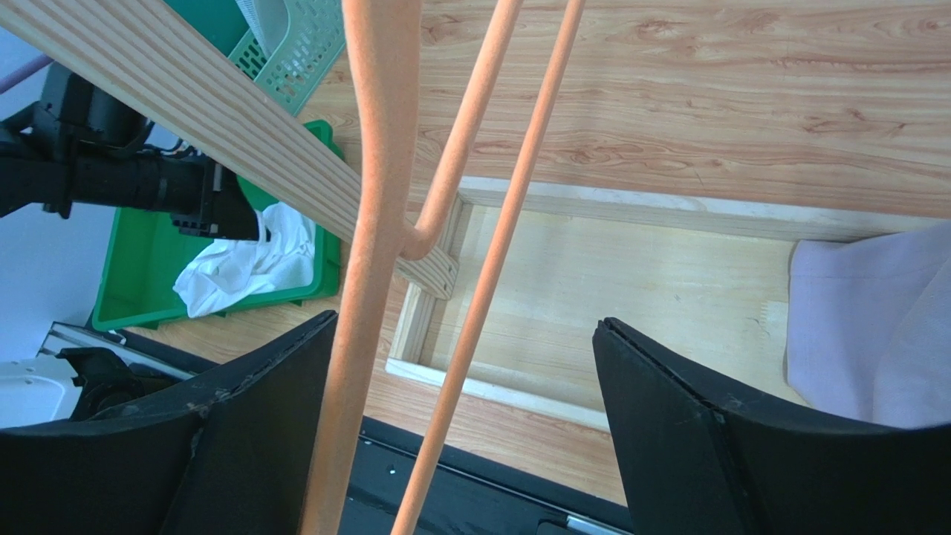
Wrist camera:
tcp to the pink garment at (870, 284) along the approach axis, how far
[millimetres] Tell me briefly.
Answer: 173 mm ahead.
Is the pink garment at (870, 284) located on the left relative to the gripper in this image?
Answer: no
